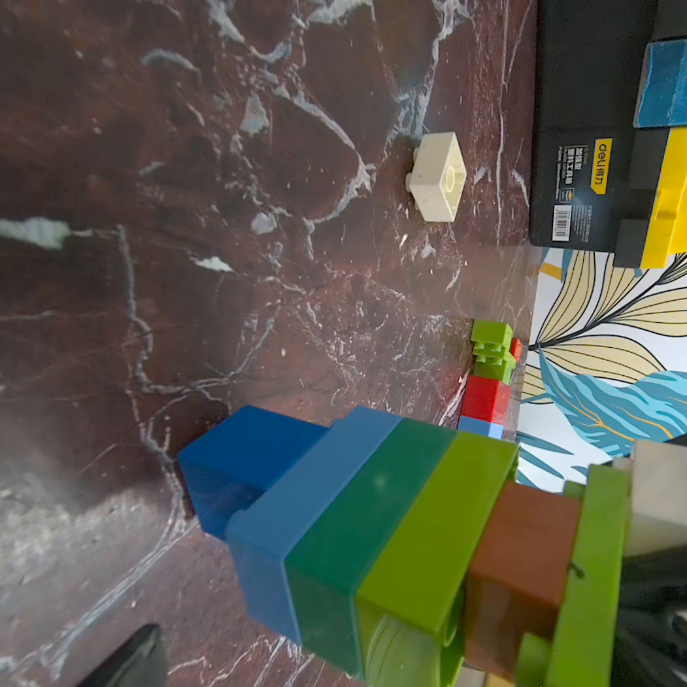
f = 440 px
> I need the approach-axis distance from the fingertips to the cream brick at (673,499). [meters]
About 0.03 meters along the axis.
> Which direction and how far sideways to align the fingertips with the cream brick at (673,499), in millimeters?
78 millimeters to the right, more or less.
